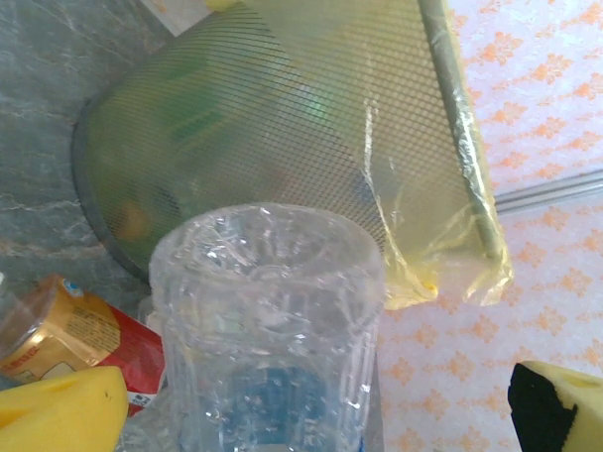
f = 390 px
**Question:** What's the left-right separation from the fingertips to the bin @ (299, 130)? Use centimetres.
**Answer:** Maybe 1.1 centimetres left.

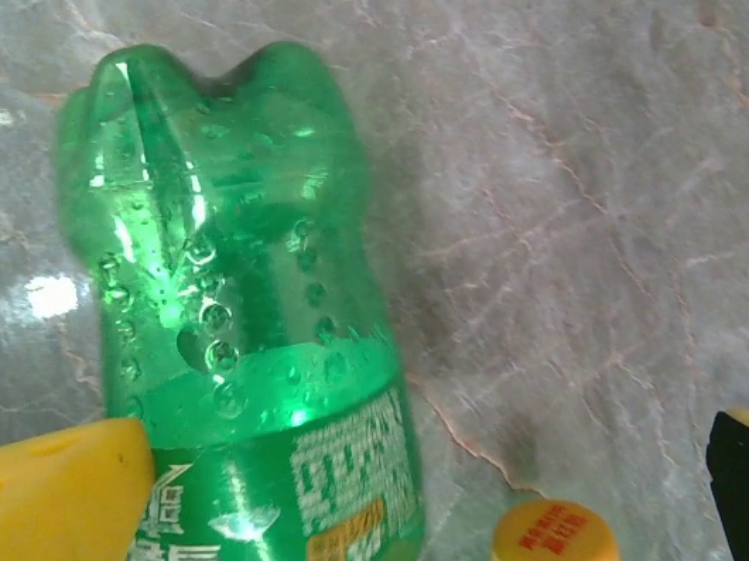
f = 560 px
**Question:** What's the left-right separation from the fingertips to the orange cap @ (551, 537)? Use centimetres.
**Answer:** Maybe 2.9 centimetres right.

